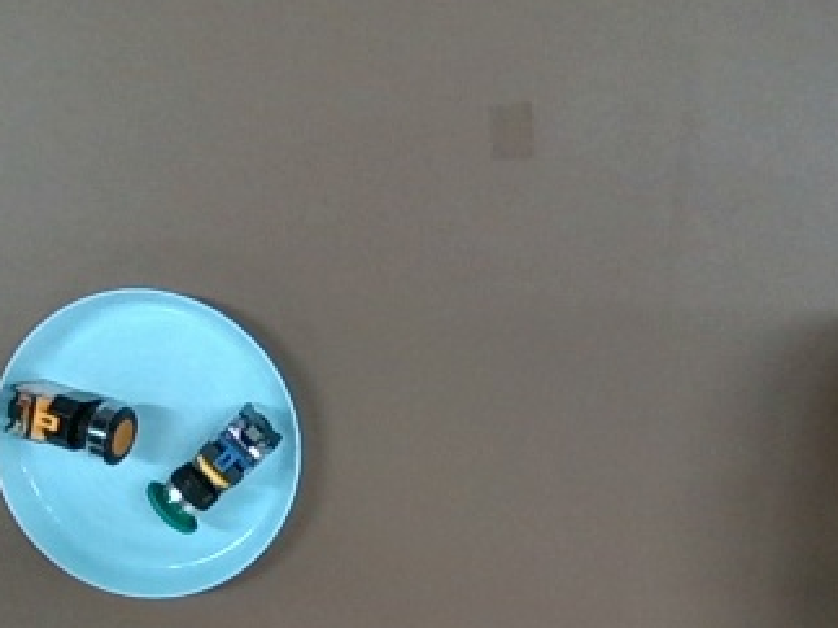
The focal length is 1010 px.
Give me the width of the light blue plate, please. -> 18.8 cm
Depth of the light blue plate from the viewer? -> 59.7 cm
